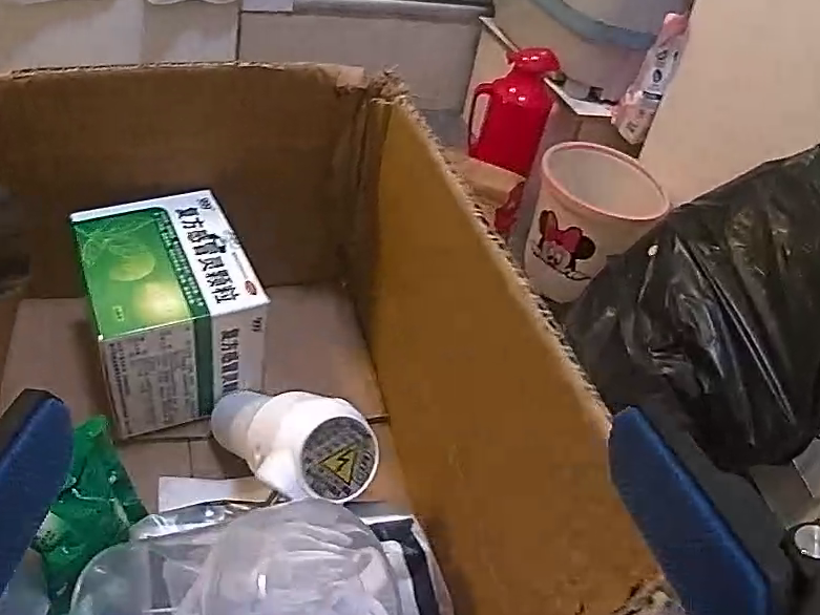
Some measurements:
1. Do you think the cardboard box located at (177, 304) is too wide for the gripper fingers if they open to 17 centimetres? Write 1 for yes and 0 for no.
0
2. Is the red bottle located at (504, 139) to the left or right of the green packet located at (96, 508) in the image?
Right
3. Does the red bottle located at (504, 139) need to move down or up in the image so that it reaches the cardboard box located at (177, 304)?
Down
